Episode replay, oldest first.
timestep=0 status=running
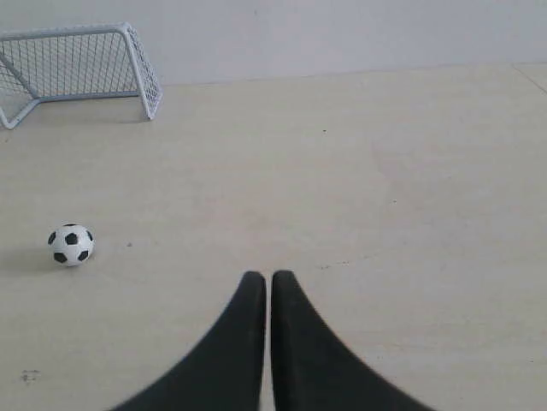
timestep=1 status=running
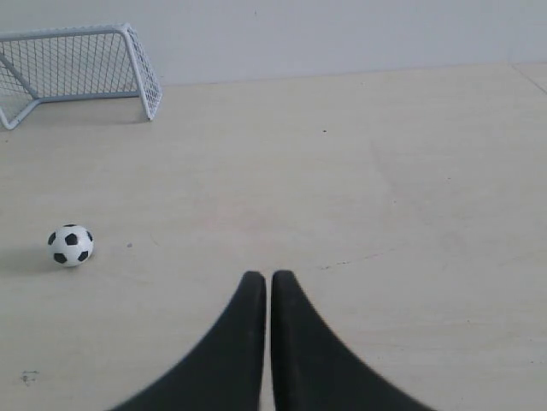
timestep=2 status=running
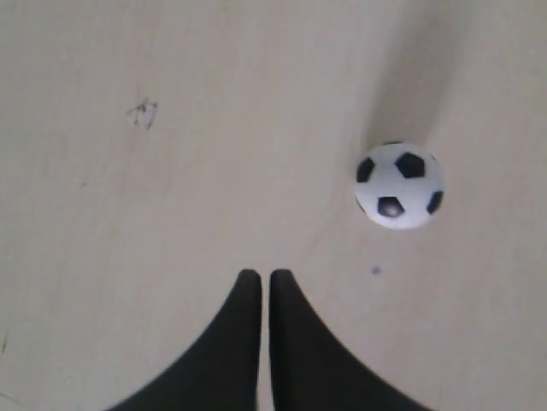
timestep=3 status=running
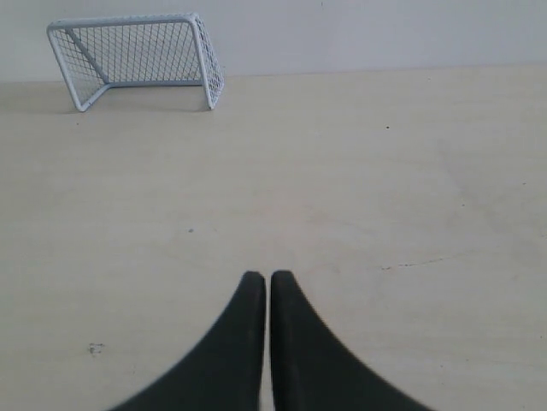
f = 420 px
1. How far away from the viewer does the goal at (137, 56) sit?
657mm
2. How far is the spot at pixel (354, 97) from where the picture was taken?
590mm
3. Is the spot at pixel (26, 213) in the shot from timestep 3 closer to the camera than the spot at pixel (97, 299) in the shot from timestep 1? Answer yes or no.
No
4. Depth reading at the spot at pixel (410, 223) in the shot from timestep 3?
376mm
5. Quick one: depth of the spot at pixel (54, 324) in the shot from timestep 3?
323mm
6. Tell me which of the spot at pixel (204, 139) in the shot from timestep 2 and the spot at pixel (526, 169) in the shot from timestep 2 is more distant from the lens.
The spot at pixel (526, 169) in the shot from timestep 2
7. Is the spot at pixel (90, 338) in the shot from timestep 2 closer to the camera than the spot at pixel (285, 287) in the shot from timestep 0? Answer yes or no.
No
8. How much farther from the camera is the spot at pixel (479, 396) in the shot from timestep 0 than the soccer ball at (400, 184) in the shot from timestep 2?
97mm
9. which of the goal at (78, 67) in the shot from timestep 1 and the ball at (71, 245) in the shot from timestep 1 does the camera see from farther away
The goal
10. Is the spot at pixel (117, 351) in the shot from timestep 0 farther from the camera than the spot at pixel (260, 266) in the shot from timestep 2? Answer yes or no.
Yes
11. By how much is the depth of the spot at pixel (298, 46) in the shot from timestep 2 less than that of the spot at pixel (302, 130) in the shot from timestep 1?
356mm
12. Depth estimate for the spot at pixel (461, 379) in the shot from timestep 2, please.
219mm
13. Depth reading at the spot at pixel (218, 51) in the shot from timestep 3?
664mm
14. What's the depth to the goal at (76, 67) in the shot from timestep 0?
636mm
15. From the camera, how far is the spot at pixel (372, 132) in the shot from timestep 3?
510mm
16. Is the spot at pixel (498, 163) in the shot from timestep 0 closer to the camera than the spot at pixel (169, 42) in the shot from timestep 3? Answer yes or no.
Yes
